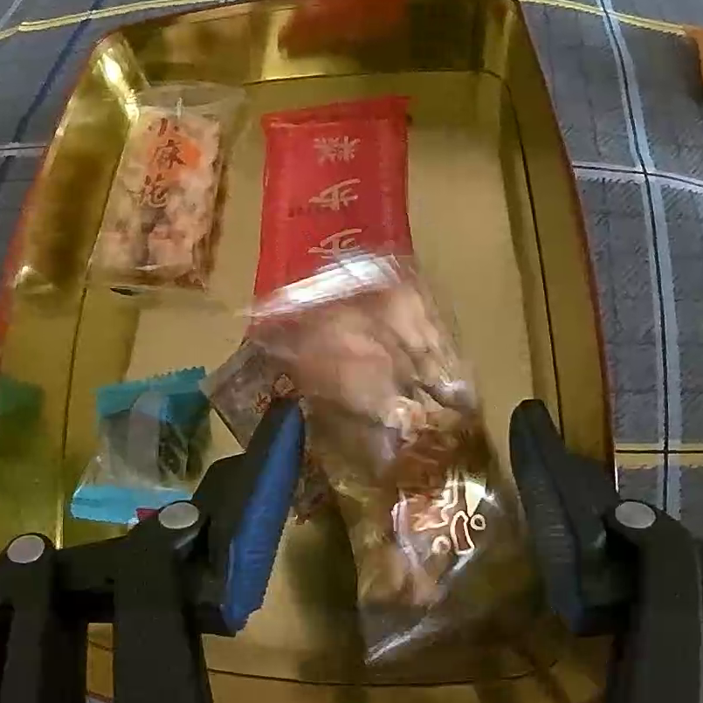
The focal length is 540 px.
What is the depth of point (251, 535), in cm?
7.8
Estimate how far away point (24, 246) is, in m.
0.144
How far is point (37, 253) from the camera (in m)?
0.152
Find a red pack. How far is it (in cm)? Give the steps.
Pixel: (334, 161)
Edge pixels: (263, 198), (406, 194)
Apparent size = sqrt((406 - 263)^2 + (198 - 194)^2) = 143 px
Real size: about 5.0 cm
Depth = focal length * real size / apparent size = 540 * 5.0 / 143 = 18.9 cm
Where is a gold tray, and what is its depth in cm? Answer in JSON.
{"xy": [495, 208], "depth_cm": 19.7}
